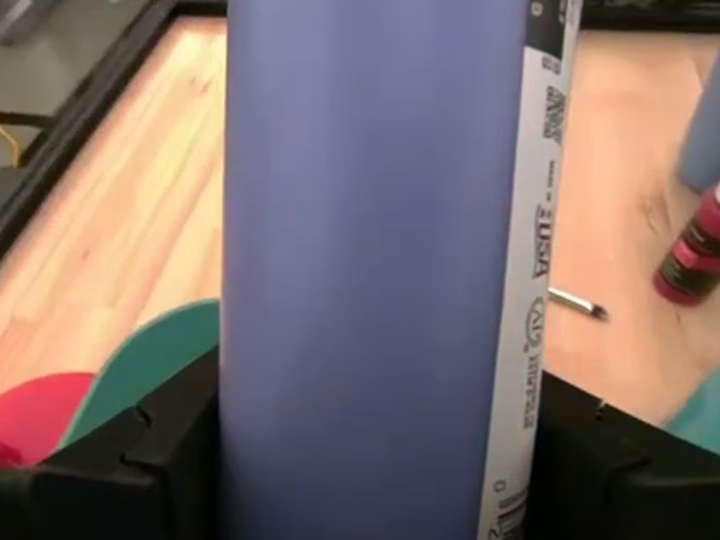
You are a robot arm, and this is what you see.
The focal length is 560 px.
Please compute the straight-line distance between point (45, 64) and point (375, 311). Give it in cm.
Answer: about 252.3 centimeters
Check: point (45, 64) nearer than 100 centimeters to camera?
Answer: no
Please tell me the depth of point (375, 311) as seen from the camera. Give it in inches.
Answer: about 2.5 inches
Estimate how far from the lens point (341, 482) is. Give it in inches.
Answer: about 2.6 inches
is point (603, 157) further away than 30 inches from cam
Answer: no
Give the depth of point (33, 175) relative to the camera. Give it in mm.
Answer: about 442 millimeters
